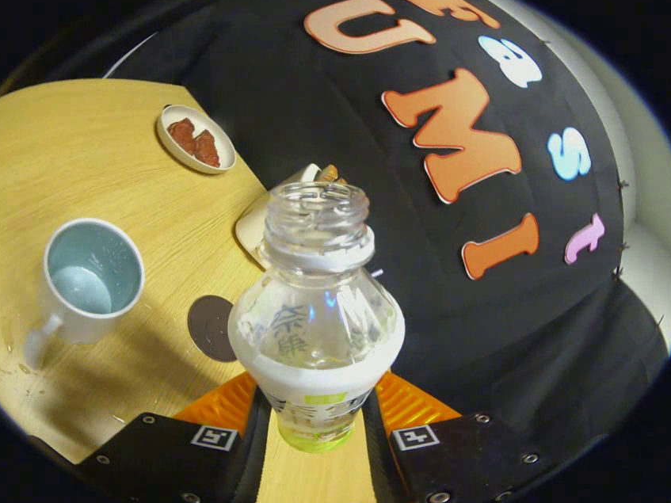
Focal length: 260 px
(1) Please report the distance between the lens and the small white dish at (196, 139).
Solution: About 17.9 inches.
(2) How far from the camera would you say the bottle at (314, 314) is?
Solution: About 2.9 inches.
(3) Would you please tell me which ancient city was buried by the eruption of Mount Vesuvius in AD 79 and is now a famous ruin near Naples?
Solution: Pompeii
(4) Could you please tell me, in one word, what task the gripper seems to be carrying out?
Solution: Grasping
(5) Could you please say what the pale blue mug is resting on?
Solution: On the wooden table
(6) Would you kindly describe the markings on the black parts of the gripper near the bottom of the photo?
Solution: Each black part has a square black-and-white marker on it.
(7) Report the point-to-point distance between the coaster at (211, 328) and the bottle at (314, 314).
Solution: About 10.5 inches.
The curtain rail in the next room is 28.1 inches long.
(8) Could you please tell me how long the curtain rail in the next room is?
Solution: The curtain rail in the next room is 28.1 inches long.
